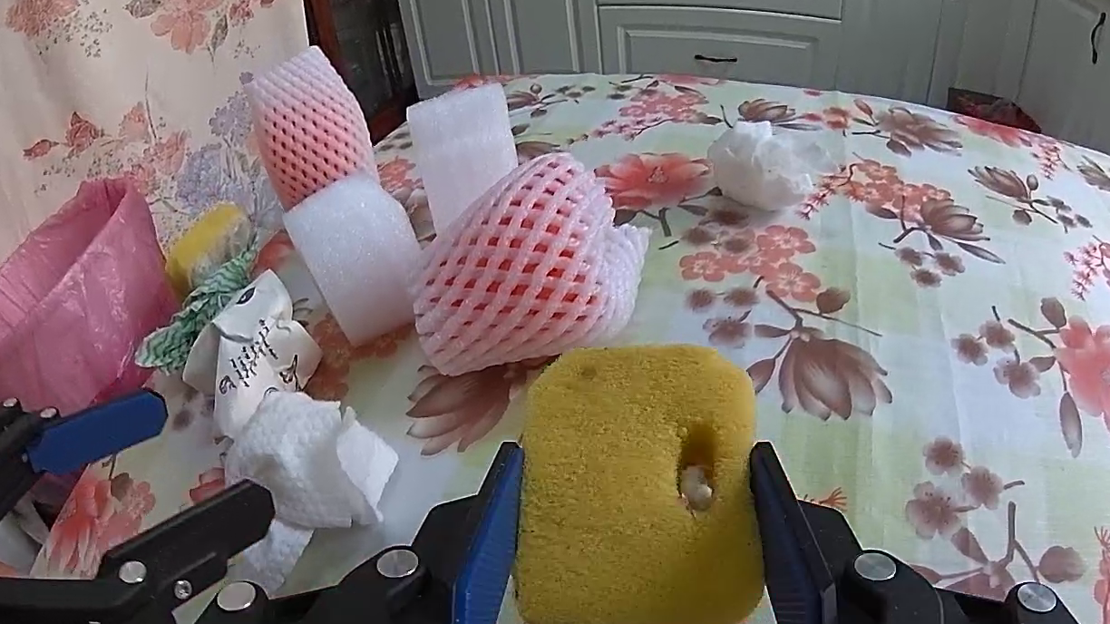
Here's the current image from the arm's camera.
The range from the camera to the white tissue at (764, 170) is 0.285 m.
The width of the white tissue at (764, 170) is 0.059 m.
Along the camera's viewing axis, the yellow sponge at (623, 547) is 0.104 m out.
